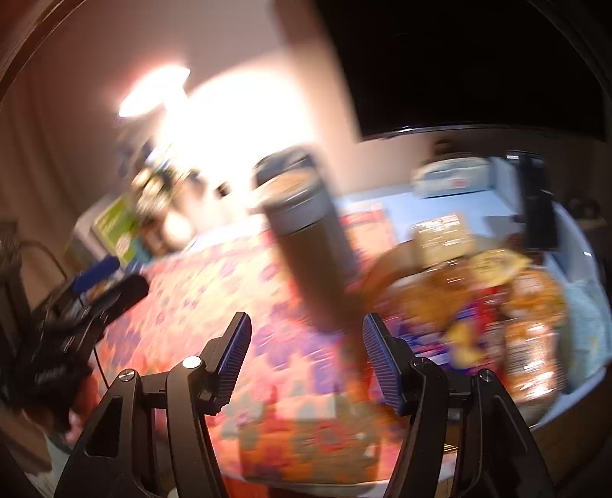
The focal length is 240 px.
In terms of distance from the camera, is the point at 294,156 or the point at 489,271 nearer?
the point at 489,271

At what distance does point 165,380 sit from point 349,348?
23.9 centimetres

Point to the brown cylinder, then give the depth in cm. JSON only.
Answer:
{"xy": [314, 249], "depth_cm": 20.6}

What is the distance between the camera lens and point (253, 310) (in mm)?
369

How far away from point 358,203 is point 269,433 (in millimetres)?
472

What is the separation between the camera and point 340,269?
0.766 ft

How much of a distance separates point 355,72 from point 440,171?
264mm

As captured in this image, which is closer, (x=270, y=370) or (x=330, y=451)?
(x=330, y=451)

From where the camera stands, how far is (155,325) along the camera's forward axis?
41.6 cm

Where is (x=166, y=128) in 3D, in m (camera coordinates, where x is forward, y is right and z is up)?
(0.491, -0.376, 0.347)

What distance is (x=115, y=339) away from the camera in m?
0.417

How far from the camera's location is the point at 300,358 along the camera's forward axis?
0.276 metres

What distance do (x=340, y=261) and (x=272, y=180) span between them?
0.332 ft

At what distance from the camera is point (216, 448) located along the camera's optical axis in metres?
0.199

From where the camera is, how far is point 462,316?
15.3 cm

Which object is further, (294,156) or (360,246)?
(360,246)

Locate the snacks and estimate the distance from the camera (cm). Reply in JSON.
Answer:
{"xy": [490, 307], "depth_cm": 14.6}

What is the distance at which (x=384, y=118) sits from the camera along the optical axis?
36.1 cm

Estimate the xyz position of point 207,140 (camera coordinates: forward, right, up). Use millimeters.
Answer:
(521, -251, 298)
